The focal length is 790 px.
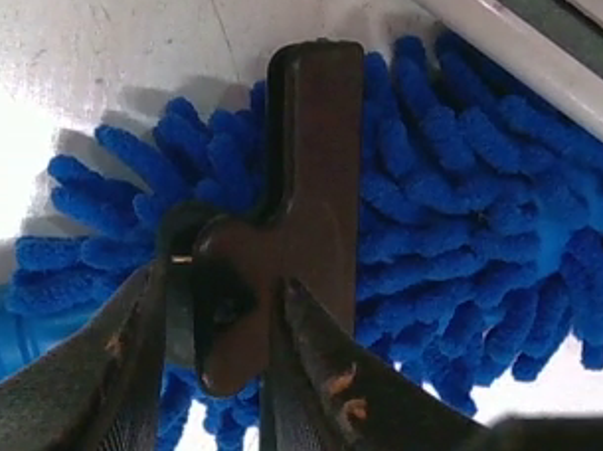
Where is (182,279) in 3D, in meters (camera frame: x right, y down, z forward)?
(-0.022, 0.010, 0.146)

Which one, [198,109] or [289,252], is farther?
[198,109]

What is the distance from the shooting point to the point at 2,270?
19.4 centimetres

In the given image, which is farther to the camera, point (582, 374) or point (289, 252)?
point (582, 374)

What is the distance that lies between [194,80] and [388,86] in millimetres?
45

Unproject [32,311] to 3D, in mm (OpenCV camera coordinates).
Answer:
(-60, 19, 171)

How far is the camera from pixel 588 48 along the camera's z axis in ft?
0.58

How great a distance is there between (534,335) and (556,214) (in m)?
0.03

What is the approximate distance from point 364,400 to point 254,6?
0.384 feet

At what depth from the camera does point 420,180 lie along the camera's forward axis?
172mm

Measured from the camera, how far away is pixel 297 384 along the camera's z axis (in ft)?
0.34

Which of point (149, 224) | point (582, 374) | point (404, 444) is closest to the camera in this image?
point (404, 444)

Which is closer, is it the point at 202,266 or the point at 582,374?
the point at 202,266

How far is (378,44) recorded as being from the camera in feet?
0.63

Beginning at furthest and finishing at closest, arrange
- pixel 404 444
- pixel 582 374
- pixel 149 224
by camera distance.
pixel 582 374
pixel 149 224
pixel 404 444

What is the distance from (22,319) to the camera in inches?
6.95

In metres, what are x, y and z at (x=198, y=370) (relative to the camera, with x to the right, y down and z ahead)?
(-0.020, 0.028, 0.150)

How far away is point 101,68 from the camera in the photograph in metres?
0.18

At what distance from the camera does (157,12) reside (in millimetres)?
175

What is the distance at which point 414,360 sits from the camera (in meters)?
0.20

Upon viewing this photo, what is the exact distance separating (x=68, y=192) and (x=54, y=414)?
0.10 meters

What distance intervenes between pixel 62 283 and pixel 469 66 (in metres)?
0.11

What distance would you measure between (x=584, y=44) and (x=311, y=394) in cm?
12.0
